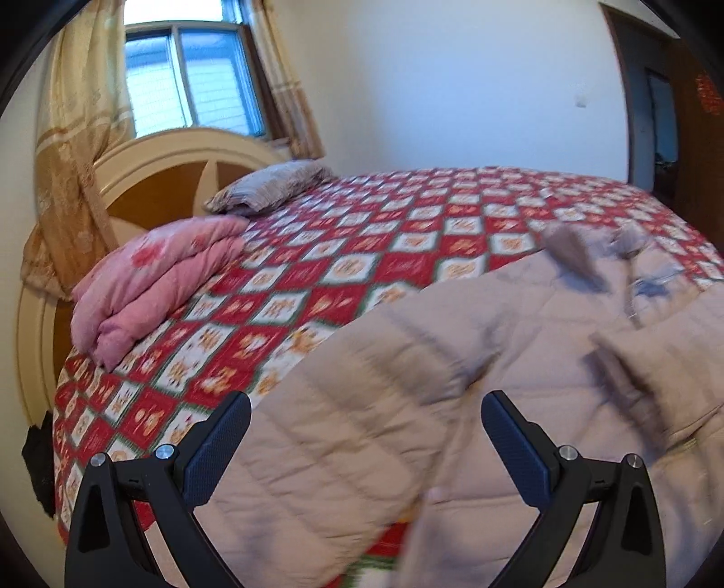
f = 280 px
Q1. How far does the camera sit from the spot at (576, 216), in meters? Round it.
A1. 0.51 meters

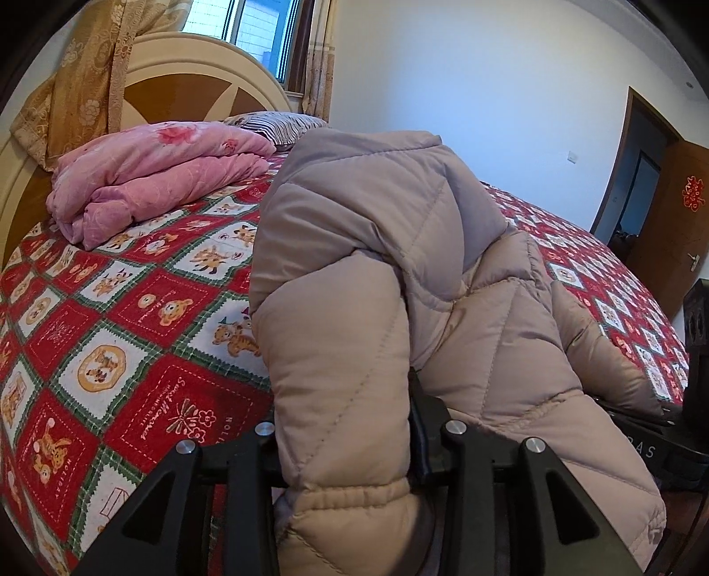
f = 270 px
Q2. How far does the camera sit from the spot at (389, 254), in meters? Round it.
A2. 0.11 meters

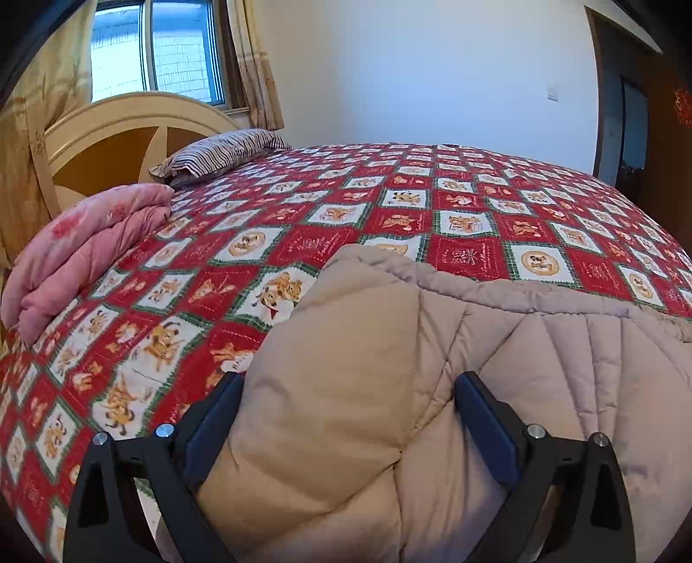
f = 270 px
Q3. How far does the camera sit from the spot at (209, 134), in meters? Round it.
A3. 1.06 meters

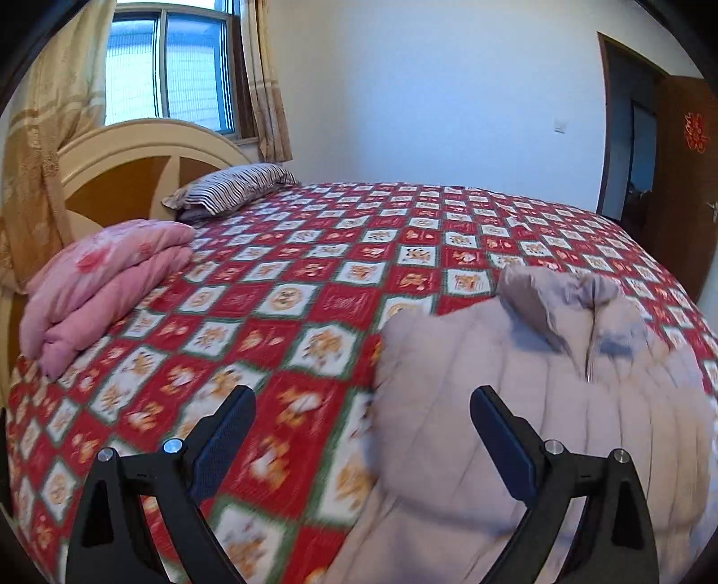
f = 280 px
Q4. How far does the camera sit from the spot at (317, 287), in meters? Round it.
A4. 0.46 meters

